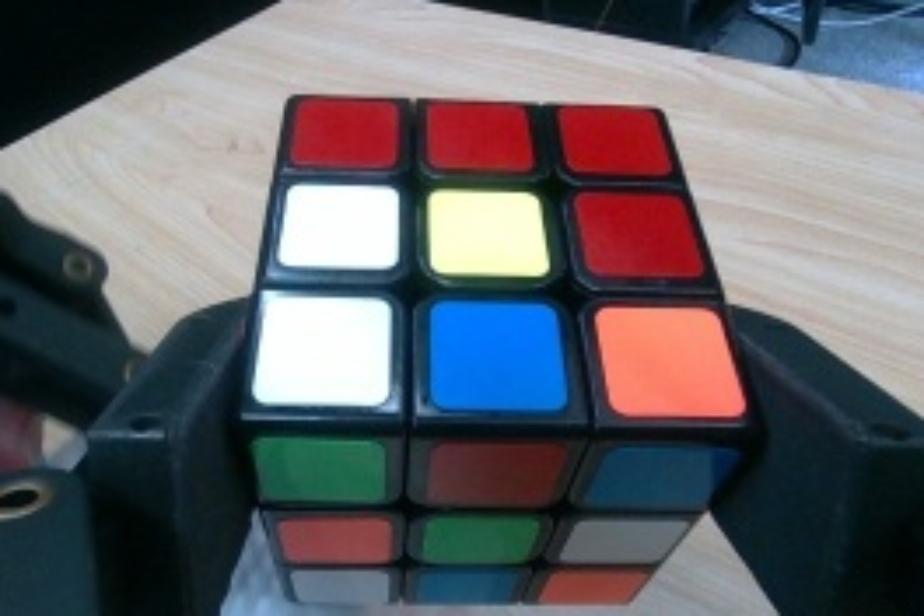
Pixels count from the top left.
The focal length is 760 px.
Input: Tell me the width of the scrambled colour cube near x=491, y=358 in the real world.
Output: 5.1 centimetres.
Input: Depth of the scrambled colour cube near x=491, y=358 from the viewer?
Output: 7.6 centimetres.
